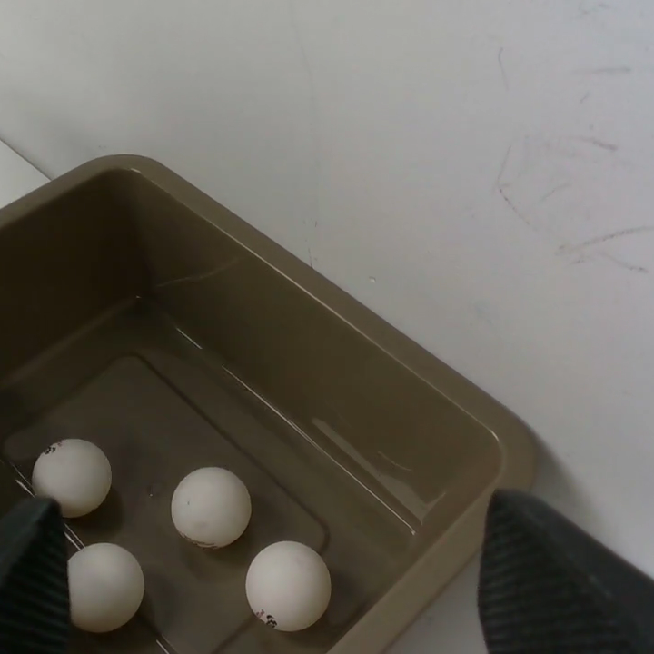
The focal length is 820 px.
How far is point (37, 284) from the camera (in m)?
0.478
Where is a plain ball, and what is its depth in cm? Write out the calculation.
Location: (73, 469)
Opposite edges: (45, 450), (103, 500)
Size in the image = sqrt((103 - 45)^2 + (500 - 450)^2) = 77 px
Physical size: about 3.9 cm
Depth = focal length * physical size / size in the image = 820 * 3.9 / 77 = 41.5 cm
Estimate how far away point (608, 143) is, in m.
0.259
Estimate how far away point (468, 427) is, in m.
0.374
